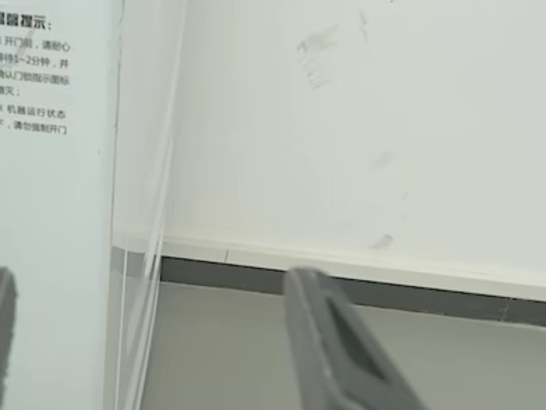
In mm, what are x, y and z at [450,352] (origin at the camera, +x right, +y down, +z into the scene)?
(233, 198, 975)

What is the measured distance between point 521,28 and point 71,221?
0.713 meters

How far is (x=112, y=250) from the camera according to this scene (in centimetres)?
29.9

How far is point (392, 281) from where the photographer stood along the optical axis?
3.298ft

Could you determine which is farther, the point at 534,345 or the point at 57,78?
the point at 534,345

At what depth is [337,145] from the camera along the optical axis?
92.7 centimetres

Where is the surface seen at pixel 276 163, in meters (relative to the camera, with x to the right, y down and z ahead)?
(0.000, -0.055, 0.937)

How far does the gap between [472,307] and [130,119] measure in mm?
830

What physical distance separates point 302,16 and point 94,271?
2.015ft

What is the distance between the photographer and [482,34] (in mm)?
866

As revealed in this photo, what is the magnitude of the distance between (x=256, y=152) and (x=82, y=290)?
0.637m

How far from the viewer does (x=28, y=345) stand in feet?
1.042

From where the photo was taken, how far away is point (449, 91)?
35.29 inches

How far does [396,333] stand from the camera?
3.246ft

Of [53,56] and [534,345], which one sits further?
[534,345]

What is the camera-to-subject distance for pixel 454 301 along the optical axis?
1031mm

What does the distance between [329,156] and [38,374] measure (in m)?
0.652

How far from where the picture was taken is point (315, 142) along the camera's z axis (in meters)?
0.924

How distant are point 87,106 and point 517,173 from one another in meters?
0.779

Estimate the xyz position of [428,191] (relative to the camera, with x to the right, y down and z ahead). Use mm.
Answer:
(196, -17, 956)
